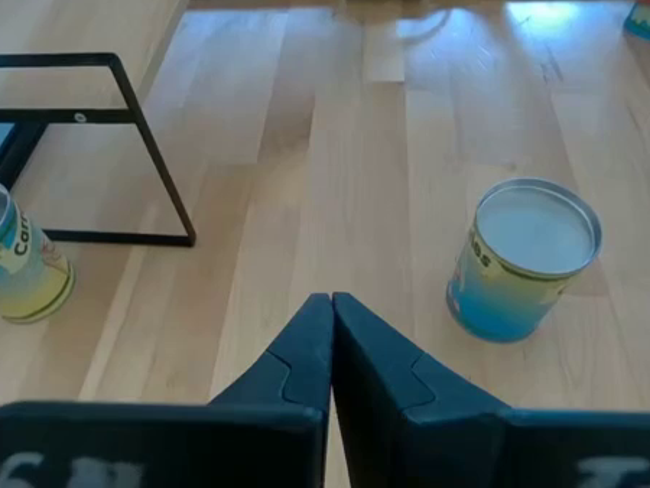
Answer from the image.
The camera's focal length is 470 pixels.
> Robot self-check: advance 0.2 meters in gripper direction; still short of the blue-labelled can located at x=532, y=244?
A: No
B: Yes
A
> Need the left-right offset of the blue-labelled can located at x=532, y=244 wrt the fingertips.
A: right: 0.130 meters
B: left: 0.130 meters
A
